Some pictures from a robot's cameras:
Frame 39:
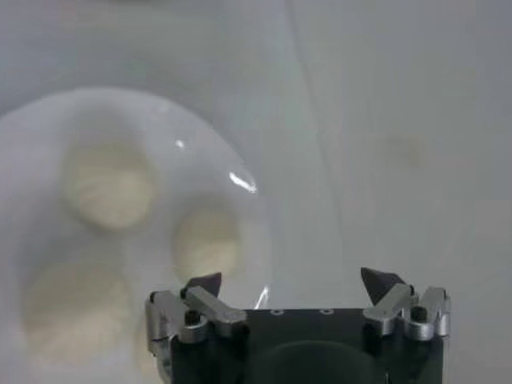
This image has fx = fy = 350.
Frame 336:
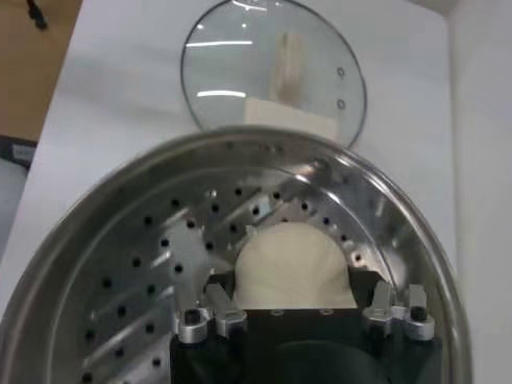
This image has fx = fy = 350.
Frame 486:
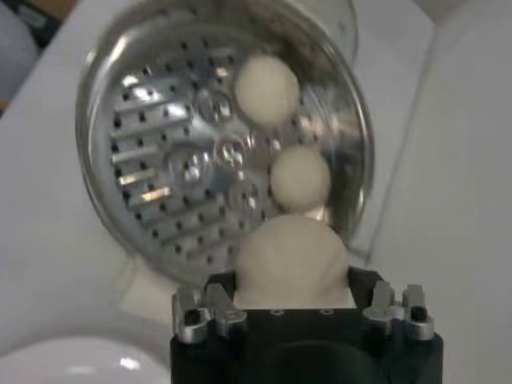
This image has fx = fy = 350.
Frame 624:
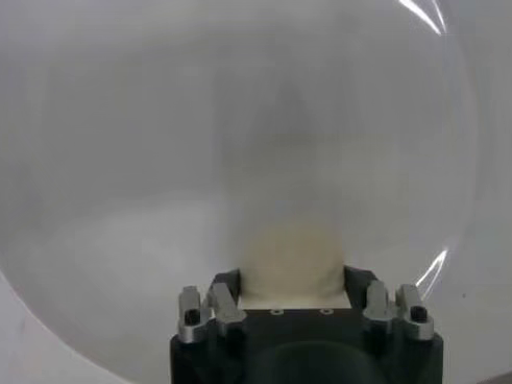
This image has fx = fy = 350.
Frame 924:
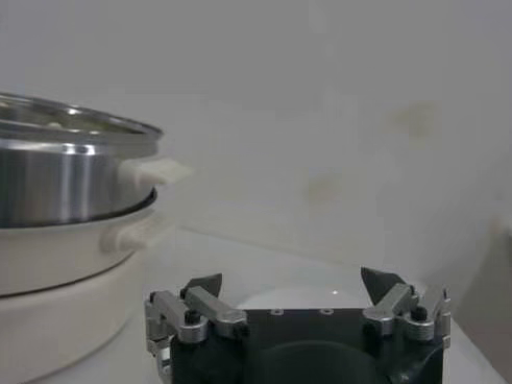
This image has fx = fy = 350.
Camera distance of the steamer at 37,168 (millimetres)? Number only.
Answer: 253
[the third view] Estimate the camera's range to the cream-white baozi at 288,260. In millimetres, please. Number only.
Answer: 229
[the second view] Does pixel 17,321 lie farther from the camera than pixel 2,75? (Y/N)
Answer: N
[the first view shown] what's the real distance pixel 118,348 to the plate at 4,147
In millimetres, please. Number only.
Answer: 191
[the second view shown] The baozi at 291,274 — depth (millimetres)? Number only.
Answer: 228
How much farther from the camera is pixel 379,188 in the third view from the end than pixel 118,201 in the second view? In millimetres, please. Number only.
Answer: 398
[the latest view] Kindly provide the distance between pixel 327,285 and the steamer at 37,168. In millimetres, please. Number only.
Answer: 478
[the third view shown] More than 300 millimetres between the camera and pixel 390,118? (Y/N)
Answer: Y
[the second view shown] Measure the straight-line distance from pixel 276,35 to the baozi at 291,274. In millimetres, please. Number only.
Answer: 417
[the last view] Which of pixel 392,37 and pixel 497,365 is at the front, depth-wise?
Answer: pixel 392,37
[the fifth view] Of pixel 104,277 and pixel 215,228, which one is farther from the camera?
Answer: pixel 215,228
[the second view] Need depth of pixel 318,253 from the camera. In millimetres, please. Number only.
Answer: 233
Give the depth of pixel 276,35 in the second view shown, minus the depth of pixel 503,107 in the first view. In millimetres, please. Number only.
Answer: 135
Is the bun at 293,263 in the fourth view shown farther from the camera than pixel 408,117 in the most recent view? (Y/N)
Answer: N
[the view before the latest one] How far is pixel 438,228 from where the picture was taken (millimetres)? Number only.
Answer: 259
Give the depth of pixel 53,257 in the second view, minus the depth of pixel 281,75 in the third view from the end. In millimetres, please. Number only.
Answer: -170
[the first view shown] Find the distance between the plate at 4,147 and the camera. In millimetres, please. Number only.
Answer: 279
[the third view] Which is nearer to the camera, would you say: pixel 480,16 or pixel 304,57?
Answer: pixel 304,57
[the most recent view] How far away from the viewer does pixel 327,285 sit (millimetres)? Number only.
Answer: 598
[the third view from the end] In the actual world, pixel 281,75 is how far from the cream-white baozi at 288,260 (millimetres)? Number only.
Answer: 218
